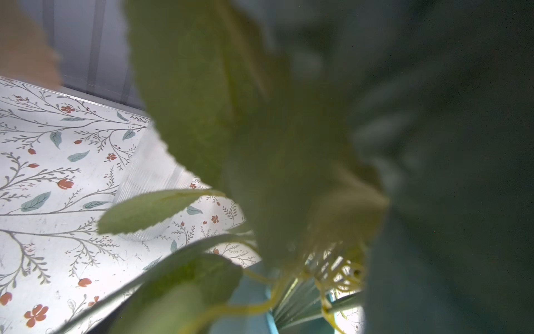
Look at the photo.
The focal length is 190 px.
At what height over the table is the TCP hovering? around 246 millimeters
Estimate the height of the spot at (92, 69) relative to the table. around 36 millimeters
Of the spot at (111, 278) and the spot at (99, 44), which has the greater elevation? the spot at (99, 44)
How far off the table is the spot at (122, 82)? around 32 millimeters
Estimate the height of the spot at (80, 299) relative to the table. around 0 millimeters
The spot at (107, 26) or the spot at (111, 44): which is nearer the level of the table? the spot at (111, 44)
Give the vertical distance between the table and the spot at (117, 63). around 68 millimeters
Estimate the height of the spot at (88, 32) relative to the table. around 101 millimeters
